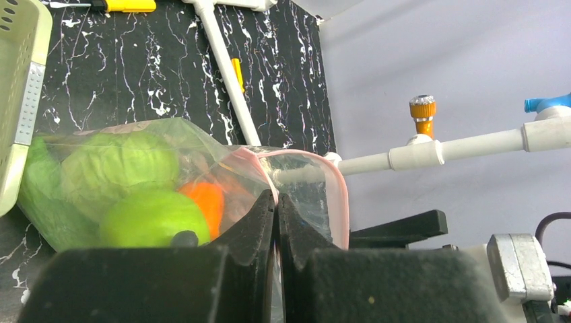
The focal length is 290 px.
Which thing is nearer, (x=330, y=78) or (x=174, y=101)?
(x=174, y=101)

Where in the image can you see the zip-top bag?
(168, 135)

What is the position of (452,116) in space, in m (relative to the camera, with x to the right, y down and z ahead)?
(0.418, -0.116, 0.703)

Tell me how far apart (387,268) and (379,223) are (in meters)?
0.846

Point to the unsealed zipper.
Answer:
(337, 202)

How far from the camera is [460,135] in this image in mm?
691

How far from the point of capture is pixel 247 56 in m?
0.620

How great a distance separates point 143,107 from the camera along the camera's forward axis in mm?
424

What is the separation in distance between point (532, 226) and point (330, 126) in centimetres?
51.3

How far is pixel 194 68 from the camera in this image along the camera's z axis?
19.93 inches

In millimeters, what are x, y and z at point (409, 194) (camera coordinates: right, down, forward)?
(341, 81, 768)

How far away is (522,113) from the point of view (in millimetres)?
617

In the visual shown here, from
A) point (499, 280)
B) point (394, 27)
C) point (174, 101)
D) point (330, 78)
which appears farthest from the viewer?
point (330, 78)

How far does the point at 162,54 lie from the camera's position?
1.522 ft

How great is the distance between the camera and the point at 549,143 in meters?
0.311

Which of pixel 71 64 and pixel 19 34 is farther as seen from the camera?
pixel 71 64

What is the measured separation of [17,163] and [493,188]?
0.812 meters

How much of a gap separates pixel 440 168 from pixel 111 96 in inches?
28.14

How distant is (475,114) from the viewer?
67.2 centimetres
